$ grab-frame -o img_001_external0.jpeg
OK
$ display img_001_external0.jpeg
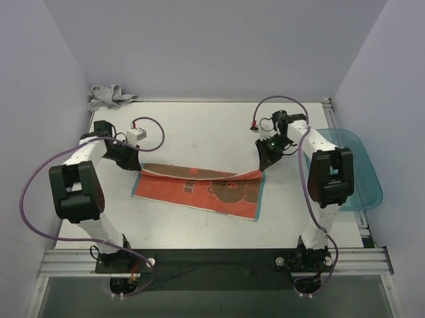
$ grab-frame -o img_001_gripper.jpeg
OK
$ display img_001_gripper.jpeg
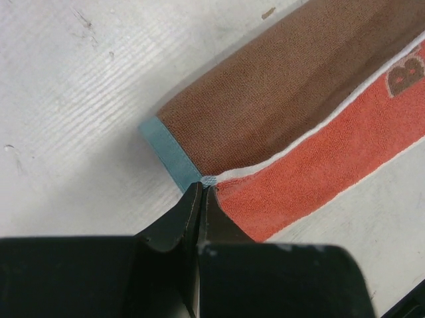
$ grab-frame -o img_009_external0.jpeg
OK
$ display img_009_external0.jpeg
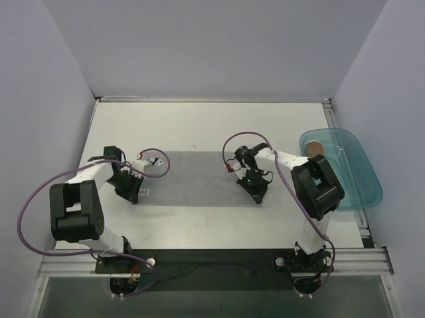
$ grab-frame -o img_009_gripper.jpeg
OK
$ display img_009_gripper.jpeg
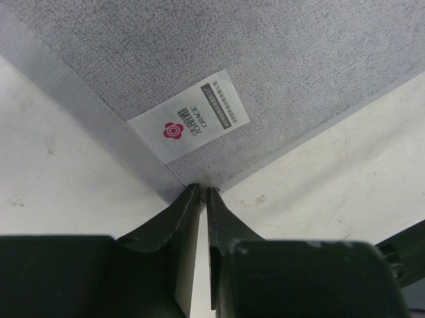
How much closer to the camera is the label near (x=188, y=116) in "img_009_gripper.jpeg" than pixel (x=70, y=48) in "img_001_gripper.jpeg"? 4.4 centimeters
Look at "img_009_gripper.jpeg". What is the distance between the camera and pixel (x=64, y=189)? 13.3 centimeters
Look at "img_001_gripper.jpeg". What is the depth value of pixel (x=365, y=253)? 27.2 centimeters
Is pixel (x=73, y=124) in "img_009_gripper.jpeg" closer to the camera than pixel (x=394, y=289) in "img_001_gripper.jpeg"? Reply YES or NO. YES
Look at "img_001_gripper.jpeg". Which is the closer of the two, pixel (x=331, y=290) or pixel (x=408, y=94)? pixel (x=331, y=290)
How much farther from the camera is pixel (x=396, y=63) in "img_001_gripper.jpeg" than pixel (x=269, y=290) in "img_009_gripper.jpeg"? 17.8 centimeters
